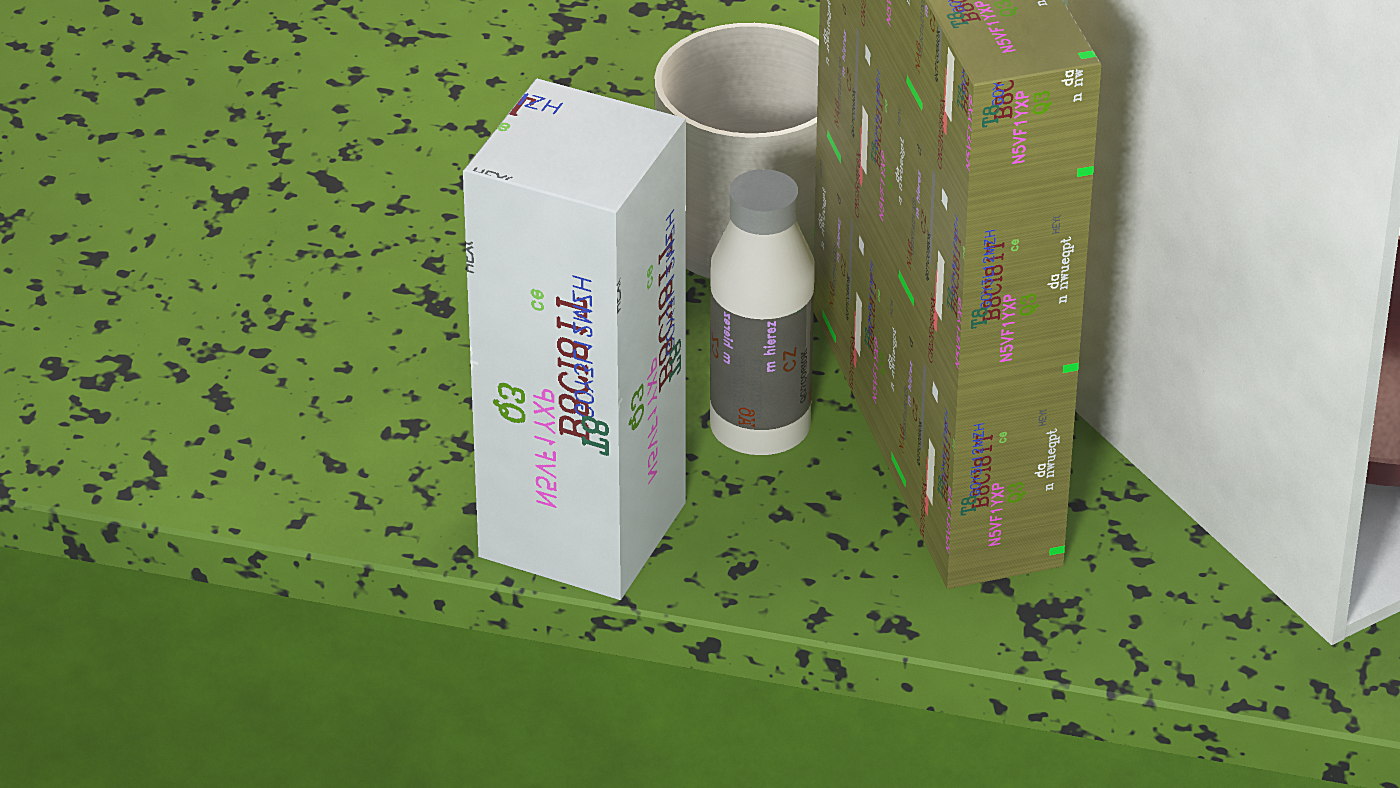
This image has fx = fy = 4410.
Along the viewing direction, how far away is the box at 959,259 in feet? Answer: 6 feet
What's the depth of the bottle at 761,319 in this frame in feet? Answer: 6 feet
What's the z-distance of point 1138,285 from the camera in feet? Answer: 6 feet
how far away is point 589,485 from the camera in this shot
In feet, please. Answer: 6 feet
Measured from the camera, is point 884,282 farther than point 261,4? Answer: nope
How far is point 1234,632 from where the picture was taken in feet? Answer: 6 feet
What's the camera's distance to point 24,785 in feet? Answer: 9 feet
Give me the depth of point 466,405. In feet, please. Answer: 7 feet
